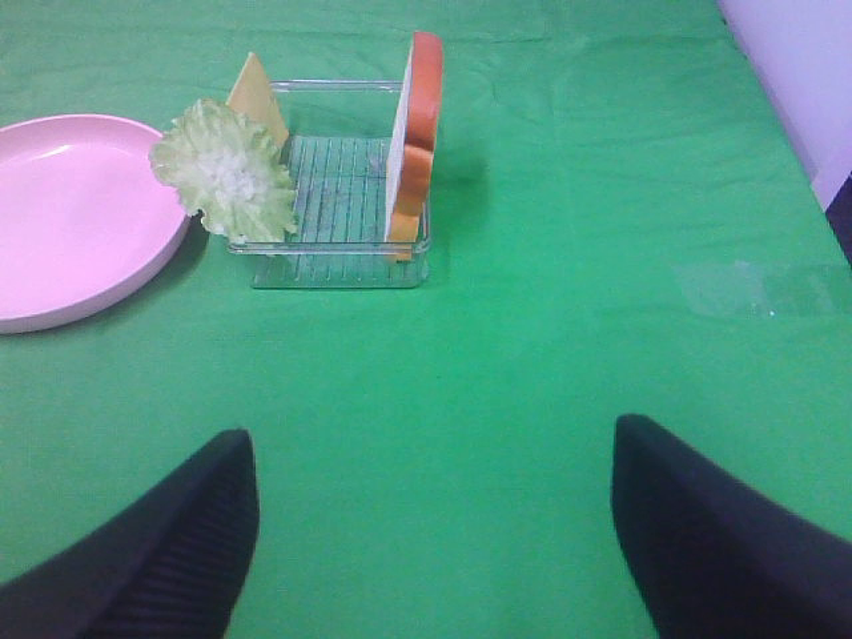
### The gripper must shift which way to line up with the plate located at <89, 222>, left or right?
Left.

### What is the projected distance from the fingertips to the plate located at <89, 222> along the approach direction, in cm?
37.4 centimetres.

